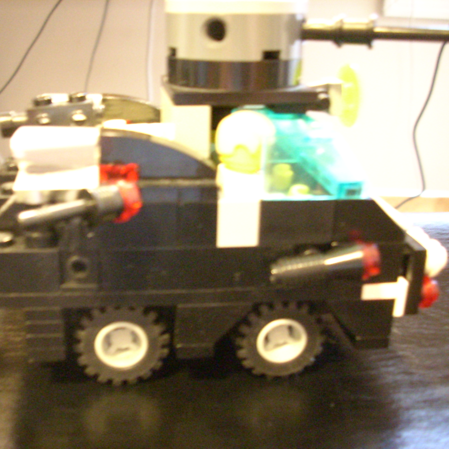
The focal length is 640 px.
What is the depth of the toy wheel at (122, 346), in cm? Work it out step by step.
Opposite edges: (75, 346), (169, 346)
Real size ~ 2.2 cm
Size in pixels = 169 - 75 = 94 px
Distance = focal length * real size / size in pixels = 640 * 2.2 / 94 = 15.0 cm
